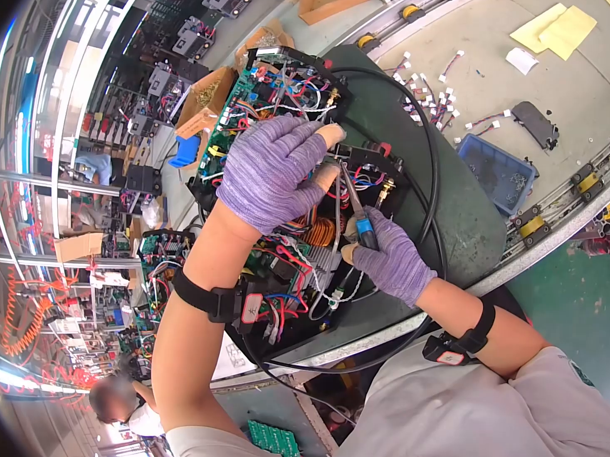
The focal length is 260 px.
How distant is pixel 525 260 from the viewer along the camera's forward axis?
0.873 feet

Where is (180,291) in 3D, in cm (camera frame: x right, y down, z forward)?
(-12.9, 6.3, 23.5)

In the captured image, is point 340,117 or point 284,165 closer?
point 284,165

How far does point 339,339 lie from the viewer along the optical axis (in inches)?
18.04

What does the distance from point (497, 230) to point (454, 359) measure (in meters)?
0.199

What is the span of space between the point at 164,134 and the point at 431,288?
5.455 feet

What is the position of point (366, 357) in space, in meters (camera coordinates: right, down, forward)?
(0.128, 0.289, 0.506)

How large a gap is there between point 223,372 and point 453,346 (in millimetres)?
761

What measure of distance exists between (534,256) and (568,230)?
0.072 m

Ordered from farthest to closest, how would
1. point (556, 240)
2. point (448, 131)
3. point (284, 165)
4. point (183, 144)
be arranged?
1. point (183, 144)
2. point (448, 131)
3. point (556, 240)
4. point (284, 165)

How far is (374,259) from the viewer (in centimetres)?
26.2

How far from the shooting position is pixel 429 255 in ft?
1.167

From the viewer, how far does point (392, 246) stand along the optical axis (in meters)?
0.266

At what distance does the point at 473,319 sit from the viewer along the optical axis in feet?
0.779

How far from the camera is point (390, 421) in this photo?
234 mm

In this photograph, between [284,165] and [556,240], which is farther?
[556,240]

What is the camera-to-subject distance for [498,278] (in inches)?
11.49

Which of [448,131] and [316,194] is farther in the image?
[448,131]

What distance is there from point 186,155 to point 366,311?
2.445ft

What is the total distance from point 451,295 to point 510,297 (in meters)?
0.288

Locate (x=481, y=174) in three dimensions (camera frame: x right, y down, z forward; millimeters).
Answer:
(318, -101, 377)

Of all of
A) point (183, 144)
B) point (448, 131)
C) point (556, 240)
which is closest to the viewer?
point (556, 240)

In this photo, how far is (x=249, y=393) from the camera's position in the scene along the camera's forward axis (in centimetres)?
65.3
